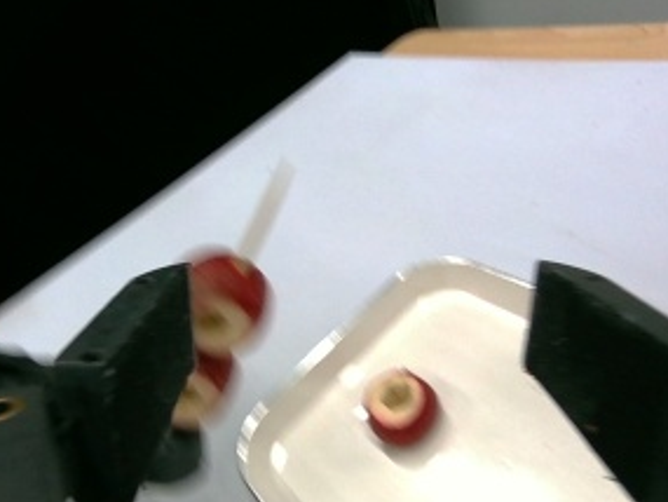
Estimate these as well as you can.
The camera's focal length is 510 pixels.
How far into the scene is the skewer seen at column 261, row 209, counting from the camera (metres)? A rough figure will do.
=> Approximately 0.42 m
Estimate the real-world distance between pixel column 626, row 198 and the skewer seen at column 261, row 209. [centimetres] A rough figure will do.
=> Approximately 26 cm
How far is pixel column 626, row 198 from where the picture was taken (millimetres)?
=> Approximately 277 mm
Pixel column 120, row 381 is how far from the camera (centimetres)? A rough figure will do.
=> Approximately 7 cm
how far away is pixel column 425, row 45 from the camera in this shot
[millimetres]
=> Approximately 582 mm
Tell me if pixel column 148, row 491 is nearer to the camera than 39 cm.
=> Yes
